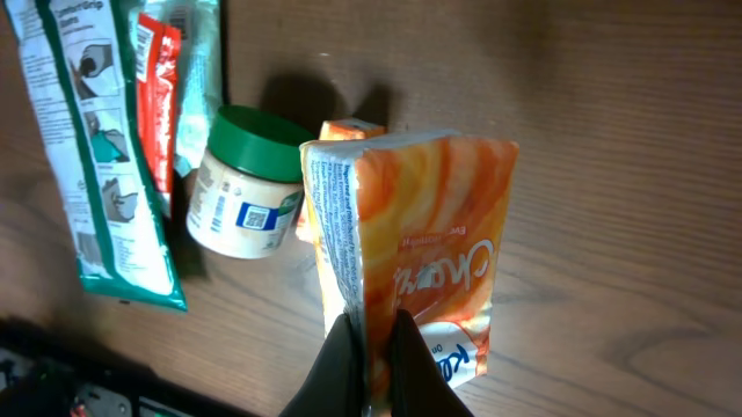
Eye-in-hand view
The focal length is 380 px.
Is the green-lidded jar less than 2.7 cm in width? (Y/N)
N
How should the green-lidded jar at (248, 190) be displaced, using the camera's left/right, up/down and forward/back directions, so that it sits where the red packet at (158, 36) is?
left by 6.1 cm, up by 9.6 cm and forward by 1.3 cm
